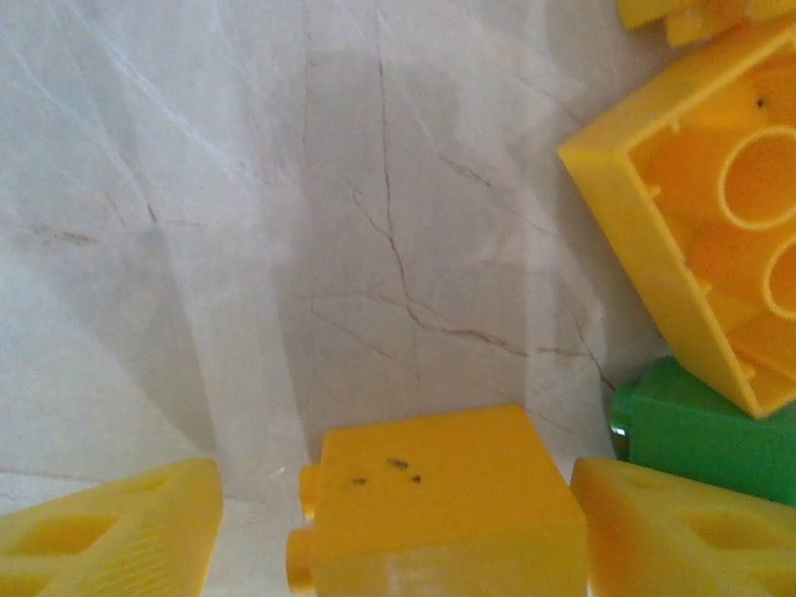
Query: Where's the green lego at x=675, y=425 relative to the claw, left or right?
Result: The green lego at x=675, y=425? right.
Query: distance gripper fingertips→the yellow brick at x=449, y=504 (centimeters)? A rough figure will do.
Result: My estimate: 2 cm.
